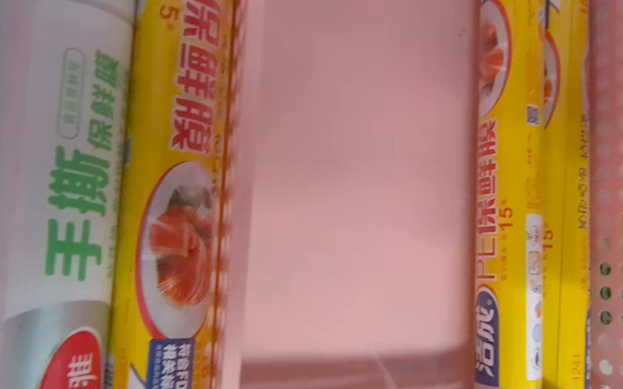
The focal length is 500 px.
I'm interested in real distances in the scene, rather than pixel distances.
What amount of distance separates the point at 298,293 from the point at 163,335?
7.6 cm

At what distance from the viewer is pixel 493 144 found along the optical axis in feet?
0.919

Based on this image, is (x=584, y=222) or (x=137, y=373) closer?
(x=137, y=373)

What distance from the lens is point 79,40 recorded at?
0.667 feet

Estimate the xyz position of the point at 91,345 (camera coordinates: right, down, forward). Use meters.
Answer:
(-0.080, 0.053, 0.200)

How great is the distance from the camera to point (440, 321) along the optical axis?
0.940 ft

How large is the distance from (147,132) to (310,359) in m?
0.131

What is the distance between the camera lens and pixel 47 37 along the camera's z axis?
199 millimetres

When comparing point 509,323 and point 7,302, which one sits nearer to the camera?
point 7,302

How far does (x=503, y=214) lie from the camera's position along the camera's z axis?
27.0 centimetres

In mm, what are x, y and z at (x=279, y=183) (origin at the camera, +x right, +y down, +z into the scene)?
(-15, -5, 266)

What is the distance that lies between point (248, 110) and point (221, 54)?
58 mm

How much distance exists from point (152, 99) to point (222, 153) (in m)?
0.034

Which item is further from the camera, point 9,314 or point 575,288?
point 575,288

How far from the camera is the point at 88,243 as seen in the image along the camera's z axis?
0.658 ft

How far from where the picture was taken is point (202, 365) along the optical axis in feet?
0.706

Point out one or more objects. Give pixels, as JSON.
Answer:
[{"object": "yellow cling film", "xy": [175, 126]}]

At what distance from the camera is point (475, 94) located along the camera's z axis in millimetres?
312
